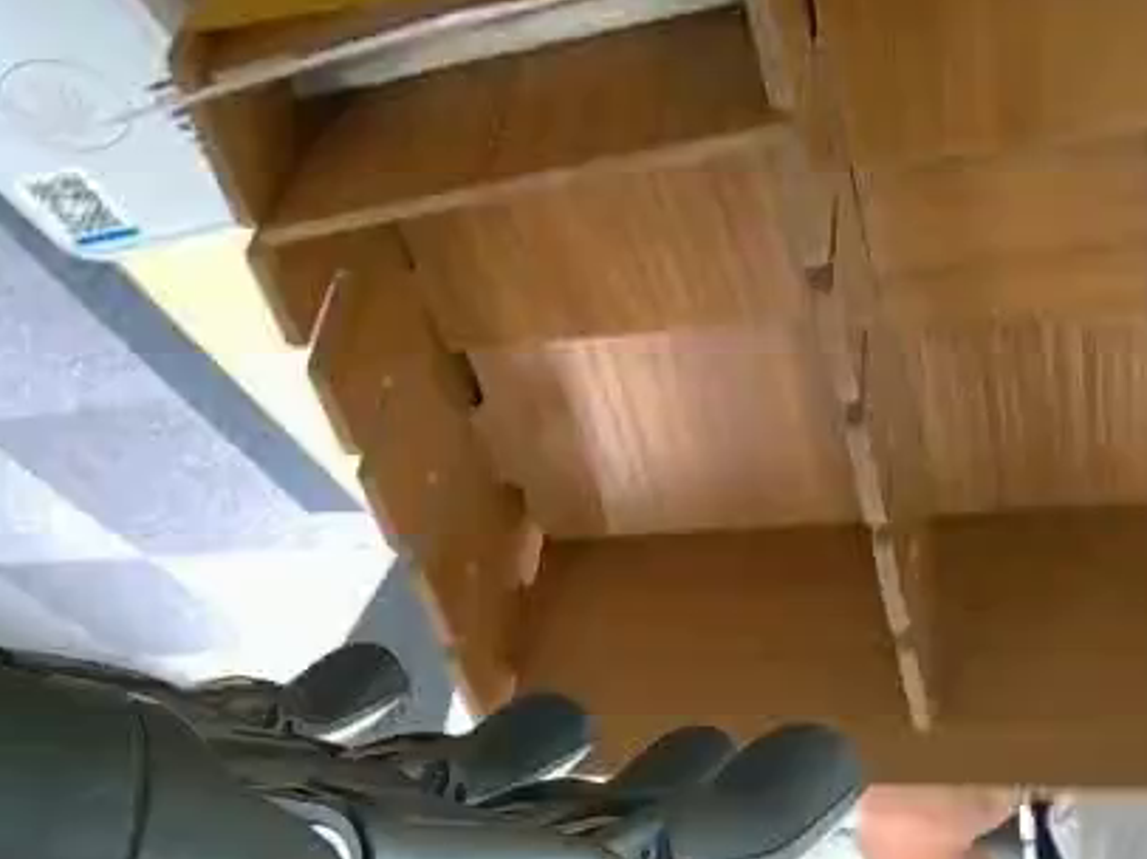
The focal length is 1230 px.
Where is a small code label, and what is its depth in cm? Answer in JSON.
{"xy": [63, 196], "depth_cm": 31.0}
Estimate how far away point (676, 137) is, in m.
0.190
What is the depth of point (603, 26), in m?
0.211
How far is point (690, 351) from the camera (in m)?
0.267
